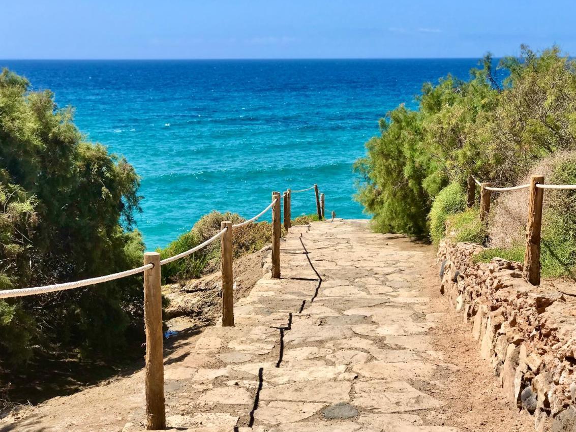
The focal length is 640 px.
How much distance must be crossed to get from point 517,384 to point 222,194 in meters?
27.2

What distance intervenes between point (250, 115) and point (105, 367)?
188 ft

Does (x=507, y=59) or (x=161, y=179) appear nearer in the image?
(x=507, y=59)

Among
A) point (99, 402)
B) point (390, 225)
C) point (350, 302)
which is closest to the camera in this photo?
point (99, 402)

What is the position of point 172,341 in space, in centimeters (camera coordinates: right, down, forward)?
(-183, 198, 1009)

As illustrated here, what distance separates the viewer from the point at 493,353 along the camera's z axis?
568 centimetres

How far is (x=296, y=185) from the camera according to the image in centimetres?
3388

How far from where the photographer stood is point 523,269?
6237 mm

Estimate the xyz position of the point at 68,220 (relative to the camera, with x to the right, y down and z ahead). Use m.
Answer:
(-3.43, 0.07, 10.04)

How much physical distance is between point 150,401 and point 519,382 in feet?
8.96

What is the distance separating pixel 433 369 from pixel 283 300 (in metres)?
3.34

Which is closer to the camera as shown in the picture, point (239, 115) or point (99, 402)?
point (99, 402)

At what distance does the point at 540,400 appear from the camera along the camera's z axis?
4398mm

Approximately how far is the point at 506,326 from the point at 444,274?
134 inches

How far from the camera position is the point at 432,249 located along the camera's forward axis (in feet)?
40.6

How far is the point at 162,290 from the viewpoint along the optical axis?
14363 millimetres

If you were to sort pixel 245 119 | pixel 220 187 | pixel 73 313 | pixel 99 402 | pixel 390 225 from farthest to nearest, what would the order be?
pixel 245 119 > pixel 220 187 > pixel 390 225 > pixel 73 313 > pixel 99 402

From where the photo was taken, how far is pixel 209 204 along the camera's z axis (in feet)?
96.7

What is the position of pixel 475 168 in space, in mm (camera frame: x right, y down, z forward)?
(3024, -768, 10367)

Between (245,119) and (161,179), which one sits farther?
(245,119)

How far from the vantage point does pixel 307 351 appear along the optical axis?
658 cm

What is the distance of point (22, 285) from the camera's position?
8.70 m

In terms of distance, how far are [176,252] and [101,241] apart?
18.9 ft
